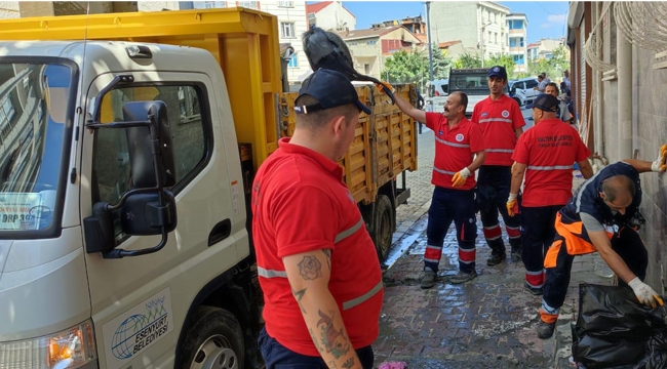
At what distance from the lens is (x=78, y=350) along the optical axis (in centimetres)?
229

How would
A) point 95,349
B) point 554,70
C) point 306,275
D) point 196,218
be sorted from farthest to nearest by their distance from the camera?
point 554,70 → point 196,218 → point 95,349 → point 306,275

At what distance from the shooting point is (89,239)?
91.0 inches

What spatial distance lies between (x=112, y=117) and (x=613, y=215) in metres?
2.97

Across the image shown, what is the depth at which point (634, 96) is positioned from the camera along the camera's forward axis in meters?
5.34

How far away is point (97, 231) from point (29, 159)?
1.40 ft

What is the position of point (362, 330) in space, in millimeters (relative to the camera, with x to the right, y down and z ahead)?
(104, 521, 2143)

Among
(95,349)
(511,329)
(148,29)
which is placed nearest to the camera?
(95,349)

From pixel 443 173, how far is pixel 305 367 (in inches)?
156

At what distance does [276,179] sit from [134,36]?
2294 mm

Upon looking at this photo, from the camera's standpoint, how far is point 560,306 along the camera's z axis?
4.64 meters

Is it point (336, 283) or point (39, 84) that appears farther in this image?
point (39, 84)

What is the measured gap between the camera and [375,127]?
6.03m

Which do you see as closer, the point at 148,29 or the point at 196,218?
the point at 196,218

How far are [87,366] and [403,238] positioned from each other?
6106 mm

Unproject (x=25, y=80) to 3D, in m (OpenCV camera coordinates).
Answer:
(-1.29, -0.44, 2.52)

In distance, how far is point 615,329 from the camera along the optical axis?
3275mm

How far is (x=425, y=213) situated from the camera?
9.61 meters

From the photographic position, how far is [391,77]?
176 feet

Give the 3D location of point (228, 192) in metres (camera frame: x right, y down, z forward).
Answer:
(-0.58, 0.04, 3.32)

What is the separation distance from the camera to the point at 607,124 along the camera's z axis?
8.96m

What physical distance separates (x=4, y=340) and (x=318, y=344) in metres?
1.18

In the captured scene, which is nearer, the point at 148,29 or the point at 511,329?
the point at 148,29
